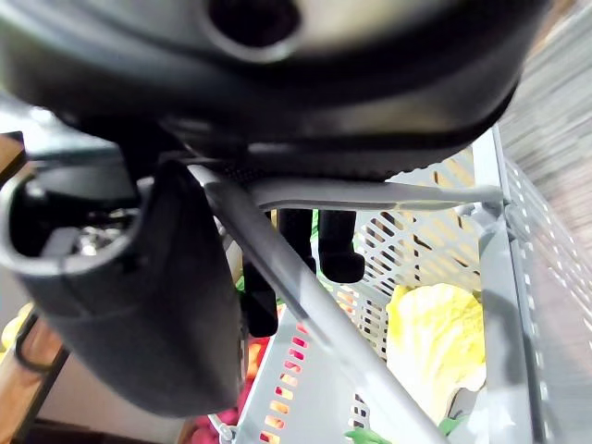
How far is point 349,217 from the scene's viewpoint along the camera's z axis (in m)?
0.125

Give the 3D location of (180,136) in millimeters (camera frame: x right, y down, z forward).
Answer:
(-21, -15, 48)

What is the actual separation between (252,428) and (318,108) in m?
0.286

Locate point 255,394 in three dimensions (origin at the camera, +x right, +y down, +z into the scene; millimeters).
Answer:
(-42, 156, 257)

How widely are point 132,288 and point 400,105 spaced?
0.054 m

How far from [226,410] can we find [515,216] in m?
0.160

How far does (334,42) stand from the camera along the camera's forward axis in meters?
0.039

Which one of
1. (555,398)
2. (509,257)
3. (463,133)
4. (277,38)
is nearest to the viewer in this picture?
(277,38)

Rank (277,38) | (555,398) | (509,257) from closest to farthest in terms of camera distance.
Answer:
(277,38) < (555,398) < (509,257)

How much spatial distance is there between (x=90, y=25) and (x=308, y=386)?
31.7 centimetres

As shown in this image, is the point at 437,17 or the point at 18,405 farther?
the point at 18,405

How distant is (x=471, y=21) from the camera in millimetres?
40

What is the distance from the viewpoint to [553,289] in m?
0.139

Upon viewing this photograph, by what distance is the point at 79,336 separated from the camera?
1.76 inches

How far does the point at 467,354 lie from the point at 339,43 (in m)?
0.263

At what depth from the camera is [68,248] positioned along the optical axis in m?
0.042

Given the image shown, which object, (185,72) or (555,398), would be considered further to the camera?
(555,398)

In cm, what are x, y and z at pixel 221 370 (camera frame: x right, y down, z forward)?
(-2.0, 3.6, 7.0)

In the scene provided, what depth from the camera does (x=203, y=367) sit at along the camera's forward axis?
0.063 metres

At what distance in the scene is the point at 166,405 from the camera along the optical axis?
64 millimetres

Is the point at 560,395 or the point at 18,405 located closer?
the point at 560,395

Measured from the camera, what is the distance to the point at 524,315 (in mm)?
112

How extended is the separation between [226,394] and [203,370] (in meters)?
0.014
